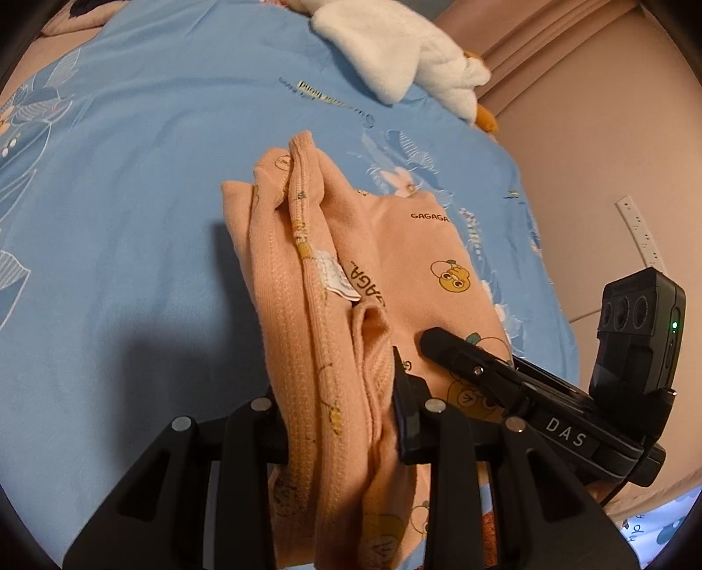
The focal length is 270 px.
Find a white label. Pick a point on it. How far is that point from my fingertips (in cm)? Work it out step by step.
Where the fingertips would meet: pixel (351, 357), depth ~ 13.1 cm
White label: pixel (332, 276), depth ~ 9.9 cm
Ahead = object depth - fingertip depth = 9.9 - 13.1 = -3.2 cm
Right of the fingertips ~ -0.7 cm
Down from the fingertips ~ -3.9 cm
Distance = sqrt(ahead**2 + right**2 + down**2) = sqrt((-3.2)**2 + (-0.7)**2 + (-3.9)**2) = 5.1 cm
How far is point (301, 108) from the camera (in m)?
0.297
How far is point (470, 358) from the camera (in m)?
0.125
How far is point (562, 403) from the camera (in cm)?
7.8
